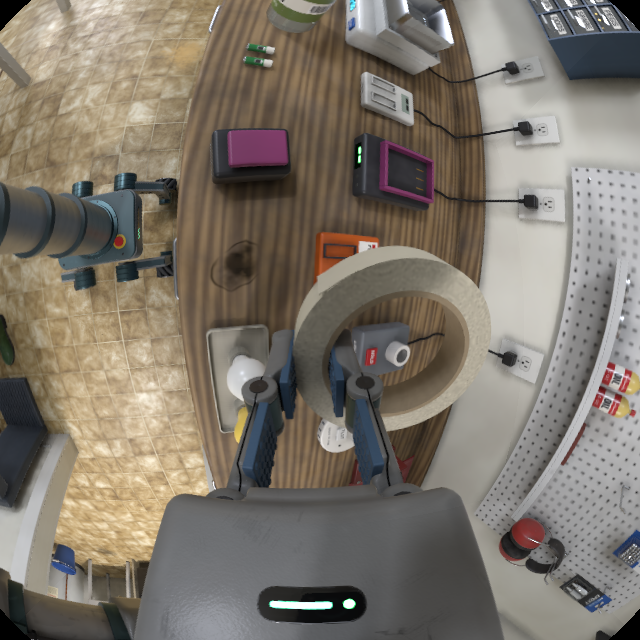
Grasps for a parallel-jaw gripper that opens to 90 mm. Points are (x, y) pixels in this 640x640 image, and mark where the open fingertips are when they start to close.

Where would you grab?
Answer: [[238, 62], [275, 66]]

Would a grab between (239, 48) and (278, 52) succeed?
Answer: Yes

